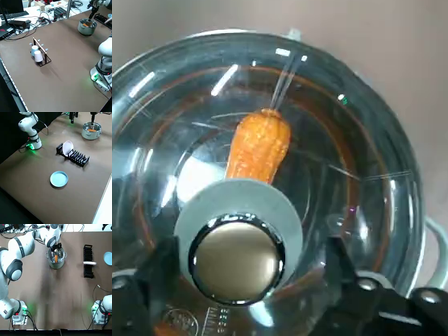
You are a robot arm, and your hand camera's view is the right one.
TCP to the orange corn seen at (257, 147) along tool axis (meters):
0.088
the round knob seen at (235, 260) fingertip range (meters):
0.018
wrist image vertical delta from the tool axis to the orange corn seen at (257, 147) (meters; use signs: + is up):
0.040
